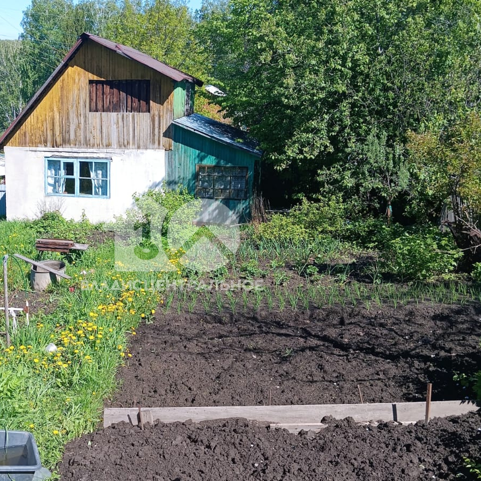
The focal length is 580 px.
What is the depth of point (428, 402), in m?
4.750
